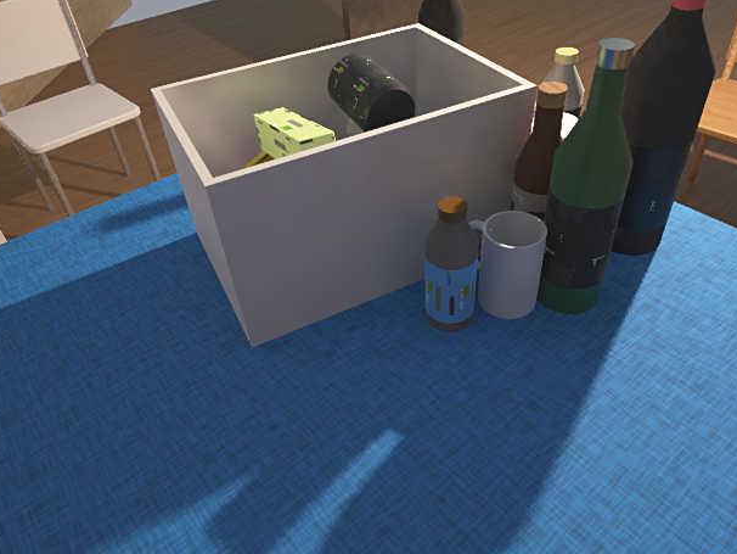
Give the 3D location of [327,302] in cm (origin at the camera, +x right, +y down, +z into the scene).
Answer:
(-4.8, 3.0, 69.9)

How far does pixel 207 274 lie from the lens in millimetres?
790

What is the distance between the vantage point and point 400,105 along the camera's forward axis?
2.322 ft

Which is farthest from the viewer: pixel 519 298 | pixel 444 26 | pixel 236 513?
pixel 444 26

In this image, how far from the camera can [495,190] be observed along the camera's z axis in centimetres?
72.1

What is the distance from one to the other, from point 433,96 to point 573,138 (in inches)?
12.49

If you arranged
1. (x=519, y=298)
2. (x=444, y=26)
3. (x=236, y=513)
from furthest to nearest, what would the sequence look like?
(x=444, y=26)
(x=519, y=298)
(x=236, y=513)

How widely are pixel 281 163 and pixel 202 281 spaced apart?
11.04 inches

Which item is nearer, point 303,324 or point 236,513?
point 236,513

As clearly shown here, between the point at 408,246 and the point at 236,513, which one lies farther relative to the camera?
the point at 408,246

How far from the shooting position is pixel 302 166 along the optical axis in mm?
575

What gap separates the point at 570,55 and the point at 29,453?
81.4 centimetres

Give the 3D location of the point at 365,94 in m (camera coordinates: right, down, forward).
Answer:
(-0.004, -0.217, 0.695)

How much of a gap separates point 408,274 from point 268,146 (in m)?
0.238

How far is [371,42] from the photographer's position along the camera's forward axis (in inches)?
31.72

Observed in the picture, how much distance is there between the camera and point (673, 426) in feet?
1.867

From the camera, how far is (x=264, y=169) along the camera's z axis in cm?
55.8

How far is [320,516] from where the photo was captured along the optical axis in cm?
52.5

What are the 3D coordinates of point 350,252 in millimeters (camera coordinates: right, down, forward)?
(-20, -28, 670)

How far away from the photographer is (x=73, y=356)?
2.275 ft

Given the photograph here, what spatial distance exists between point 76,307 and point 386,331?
1.324 feet

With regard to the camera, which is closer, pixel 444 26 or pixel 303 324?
pixel 303 324

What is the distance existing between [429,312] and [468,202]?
14.4cm
